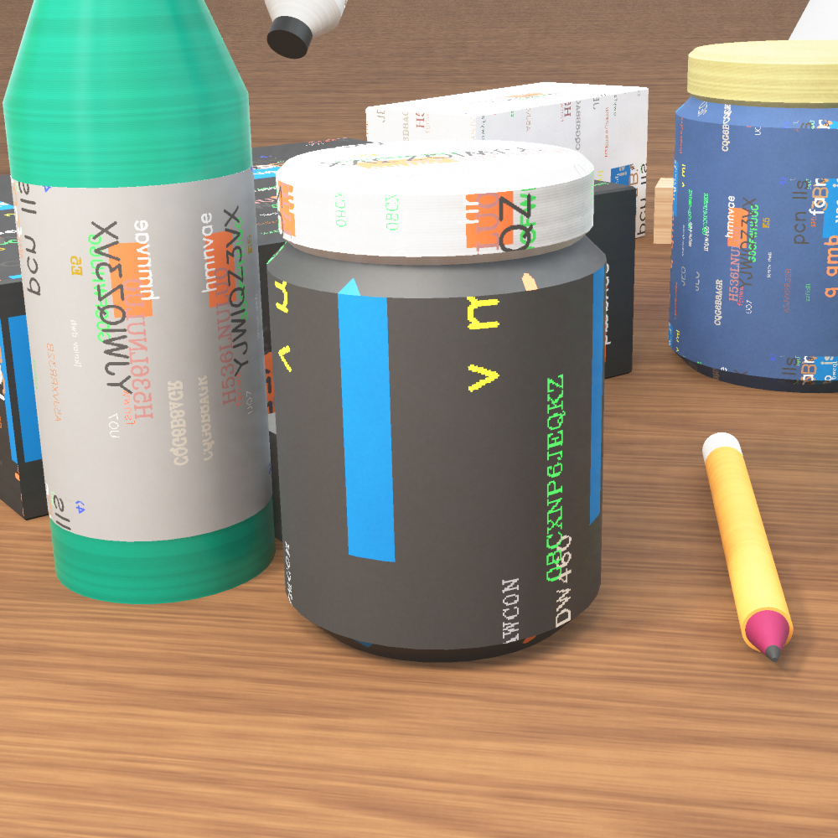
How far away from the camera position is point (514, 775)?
24.7 cm

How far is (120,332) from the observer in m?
0.295

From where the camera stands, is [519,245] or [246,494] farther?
[246,494]

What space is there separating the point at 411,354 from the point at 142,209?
0.068 metres

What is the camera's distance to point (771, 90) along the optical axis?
42.3cm

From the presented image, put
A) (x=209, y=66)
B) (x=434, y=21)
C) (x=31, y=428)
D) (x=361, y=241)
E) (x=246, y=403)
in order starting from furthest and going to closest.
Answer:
(x=434, y=21), (x=31, y=428), (x=246, y=403), (x=209, y=66), (x=361, y=241)

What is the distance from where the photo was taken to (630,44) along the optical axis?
1.981 metres

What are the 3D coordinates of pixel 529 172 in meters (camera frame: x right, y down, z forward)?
(0.020, -0.045, 0.263)

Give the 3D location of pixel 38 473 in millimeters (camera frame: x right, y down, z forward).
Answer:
(-96, 14, 361)

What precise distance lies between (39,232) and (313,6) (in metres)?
0.759

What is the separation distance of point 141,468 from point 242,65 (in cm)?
155.6

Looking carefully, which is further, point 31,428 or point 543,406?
point 31,428

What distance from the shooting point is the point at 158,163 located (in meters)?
0.286

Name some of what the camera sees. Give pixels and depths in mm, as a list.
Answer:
- jar (439,394): 262 mm

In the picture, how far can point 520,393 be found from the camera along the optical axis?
266 mm

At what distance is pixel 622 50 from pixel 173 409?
1679 millimetres

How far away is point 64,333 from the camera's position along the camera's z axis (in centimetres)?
29.9

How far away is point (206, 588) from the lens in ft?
1.041
